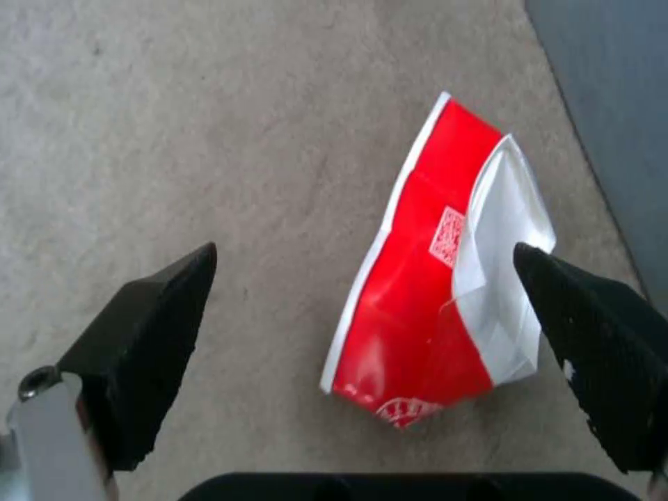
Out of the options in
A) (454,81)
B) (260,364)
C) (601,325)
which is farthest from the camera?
(454,81)

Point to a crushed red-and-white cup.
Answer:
[431, 279]

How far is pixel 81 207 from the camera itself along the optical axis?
22.3 cm

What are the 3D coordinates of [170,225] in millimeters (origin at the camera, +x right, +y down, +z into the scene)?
(-106, -11, 218)

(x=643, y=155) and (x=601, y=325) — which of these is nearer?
(x=601, y=325)

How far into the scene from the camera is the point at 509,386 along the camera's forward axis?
19.9 cm

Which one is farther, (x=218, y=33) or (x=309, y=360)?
(x=218, y=33)

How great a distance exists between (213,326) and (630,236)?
0.868 ft

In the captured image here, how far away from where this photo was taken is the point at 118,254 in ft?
0.697

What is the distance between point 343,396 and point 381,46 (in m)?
0.200

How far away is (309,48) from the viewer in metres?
0.266

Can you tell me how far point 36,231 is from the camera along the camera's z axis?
0.217 meters

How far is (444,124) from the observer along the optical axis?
21.2 centimetres

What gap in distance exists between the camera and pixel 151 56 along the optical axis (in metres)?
0.264

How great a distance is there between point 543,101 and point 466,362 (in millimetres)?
175

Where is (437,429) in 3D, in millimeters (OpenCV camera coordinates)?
(58, 77, 190)

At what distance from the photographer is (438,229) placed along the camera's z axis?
0.623 ft

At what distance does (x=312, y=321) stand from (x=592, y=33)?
22.7cm
